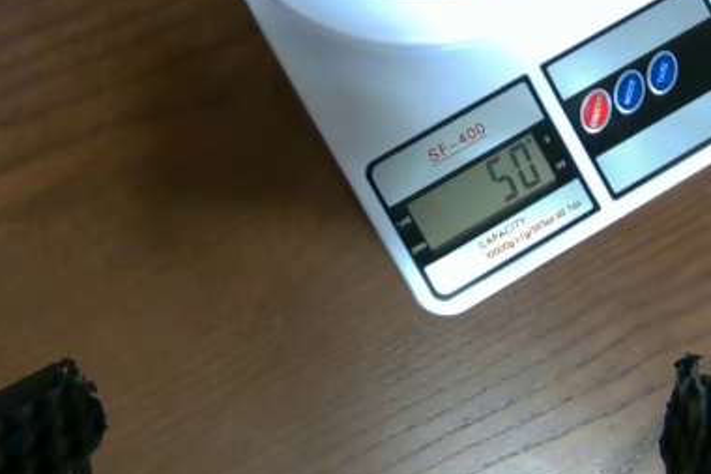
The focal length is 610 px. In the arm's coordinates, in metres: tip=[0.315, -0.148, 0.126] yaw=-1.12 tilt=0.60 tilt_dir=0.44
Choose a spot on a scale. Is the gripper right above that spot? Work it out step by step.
Scale: at (521, 100)
Where the gripper would land: (379, 336)
Gap right in the picture ≈ 0.049 m
Gap up in the picture ≈ 0.084 m
Picture right, in the arm's axes = (cos(yaw), sin(yaw)) = (cos(-1.12), sin(-1.12)) = (0.436, -0.900)
Picture up, in the arm's axes = (-sin(yaw), cos(yaw)) = (0.900, 0.436)
Move = gap right · picture right + gap up · picture up = 0.049 · (0.436, -0.900) + 0.084 · (0.900, 0.436) = (0.097, -0.007) m
Target = tip + move = (0.315, -0.148) + (0.097, -0.007) = (0.412, -0.155) m
Length of the move = √(0.097² + (-0.007)²) = 0.097 m
Lined up (within 0.02 m)? 0.097 ≥ 0.02, so no
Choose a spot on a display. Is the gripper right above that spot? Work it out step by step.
Display: at (513, 173)
Where the gripper would land: (379, 336)
Gap right in the picture ≈ 0.046 m
Gap up in the picture ≈ 0.059 m
Picture right, in the arm's axes = (cos(yaw), sin(yaw)) = (cos(-1.12), sin(-1.12)) = (0.436, -0.900)
Picture up, in the arm's axes = (-sin(yaw), cos(yaw)) = (0.900, 0.436)
Move = gap right · picture right + gap up · picture up = 0.046 · (0.436, -0.900) + 0.059 · (0.900, 0.436) = (0.073, -0.016) m
Target = tip + move = (0.315, -0.148) + (0.073, -0.016) = (0.388, -0.164) m
Length of the move = √(0.073² + (-0.016)²) = 0.075 m
Lined up (within 0.02 m)? 0.075 ≥ 0.02, so no
